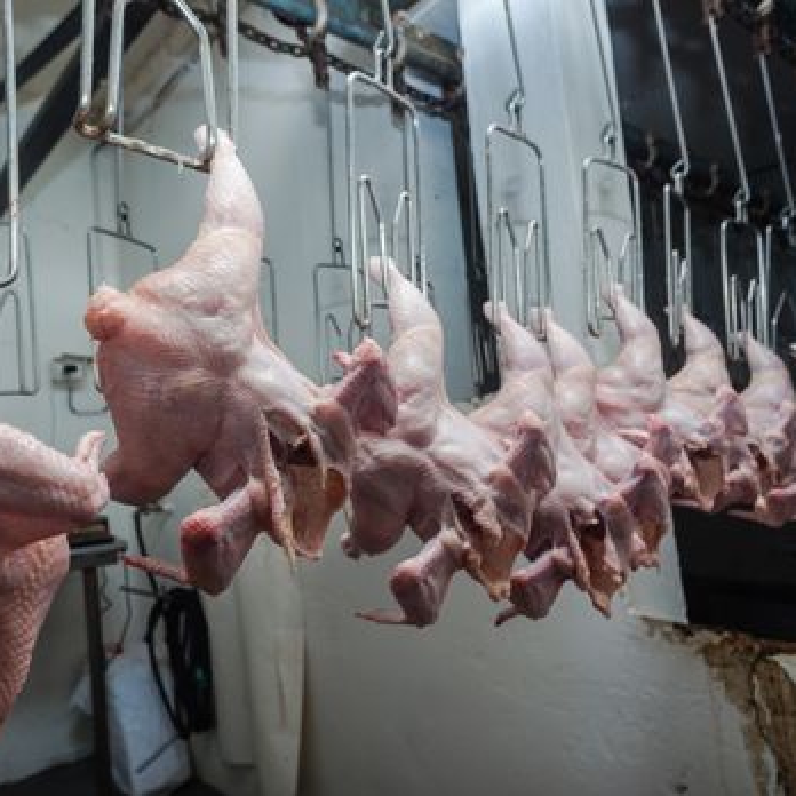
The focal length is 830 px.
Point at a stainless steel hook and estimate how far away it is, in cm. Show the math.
Location: (369, 195)
Endpoints: (369, 332), (389, 26)
Span in pixels = sqrt((389 - 369)**2 + (332 - 26)**2) = 307 px
Physical span ~ 31.7 cm
Distance = focal length * physical span / span in pixels = 830 * 31.7 / 307 = 85.7 cm
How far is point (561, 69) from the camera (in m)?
1.278
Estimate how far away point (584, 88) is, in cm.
130.7
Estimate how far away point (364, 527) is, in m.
0.742
